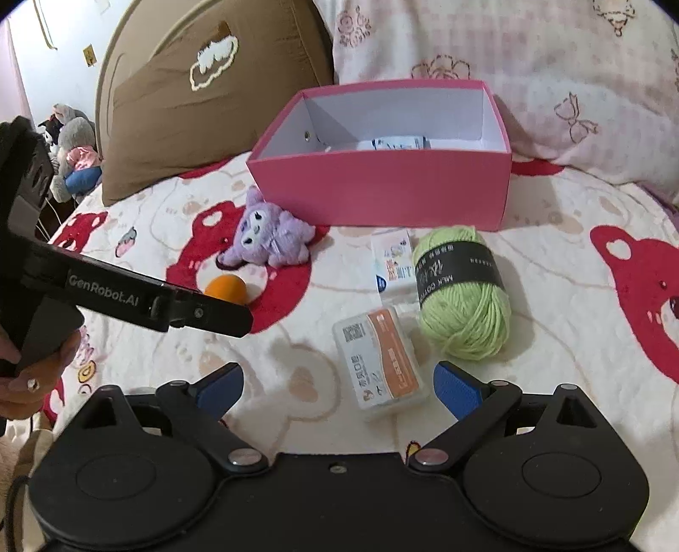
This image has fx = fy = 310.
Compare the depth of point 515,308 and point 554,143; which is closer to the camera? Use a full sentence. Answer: Between point 554,143 and point 515,308, the nearer to the camera turns out to be point 515,308.
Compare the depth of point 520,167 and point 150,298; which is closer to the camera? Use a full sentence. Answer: Between point 150,298 and point 520,167, the nearer to the camera turns out to be point 150,298.
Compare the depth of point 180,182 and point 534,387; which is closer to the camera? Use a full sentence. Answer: Between point 534,387 and point 180,182, the nearer to the camera turns out to be point 534,387.
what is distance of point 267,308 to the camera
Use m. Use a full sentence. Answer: The distance between the camera and point 267,308 comes out to 0.339m.
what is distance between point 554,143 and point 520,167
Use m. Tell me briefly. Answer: The straight-line distance between point 554,143 and point 520,167 is 0.075m.
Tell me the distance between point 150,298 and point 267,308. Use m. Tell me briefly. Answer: Point 267,308 lies at a distance from point 150,298 of about 0.210m.
